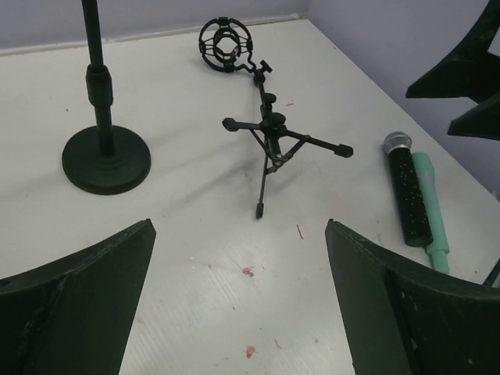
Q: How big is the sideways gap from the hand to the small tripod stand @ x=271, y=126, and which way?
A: right 3.4 cm
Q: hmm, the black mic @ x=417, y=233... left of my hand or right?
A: right
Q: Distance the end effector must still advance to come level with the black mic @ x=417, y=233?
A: 17.6 cm
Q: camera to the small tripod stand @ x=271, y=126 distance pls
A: 42.7 cm
